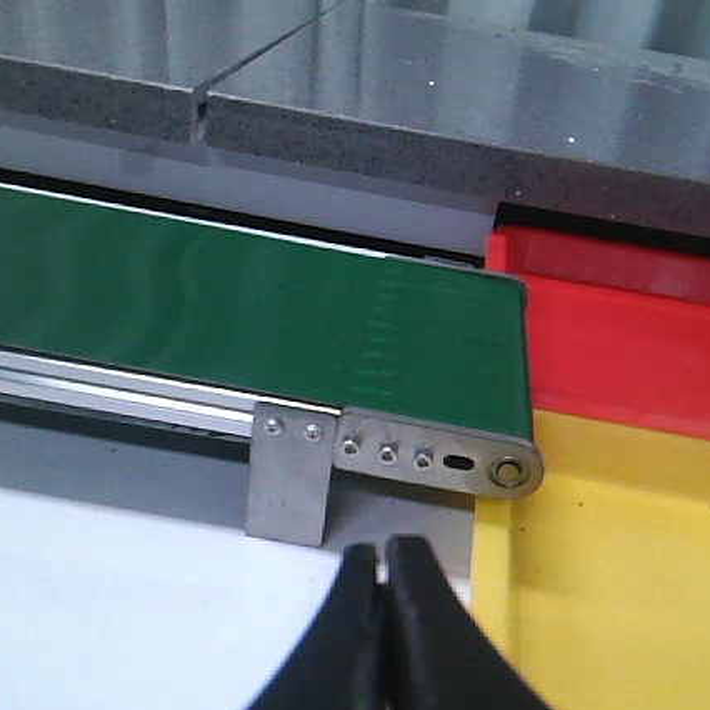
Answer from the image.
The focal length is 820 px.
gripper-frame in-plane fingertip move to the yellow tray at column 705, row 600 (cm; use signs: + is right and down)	13.4, 14.0
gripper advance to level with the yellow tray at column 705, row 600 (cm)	20.0
